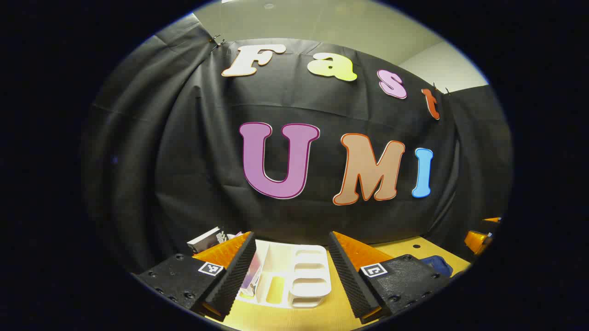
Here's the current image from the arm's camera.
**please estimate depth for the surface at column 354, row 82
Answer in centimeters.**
about 51.5 cm

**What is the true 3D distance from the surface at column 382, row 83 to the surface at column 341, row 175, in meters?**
about 0.560 m

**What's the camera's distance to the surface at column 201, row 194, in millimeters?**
about 524 mm

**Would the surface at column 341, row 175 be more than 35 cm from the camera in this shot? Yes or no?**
yes

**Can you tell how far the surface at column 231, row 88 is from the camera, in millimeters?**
about 553 mm

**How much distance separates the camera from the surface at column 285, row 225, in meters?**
about 0.590 m

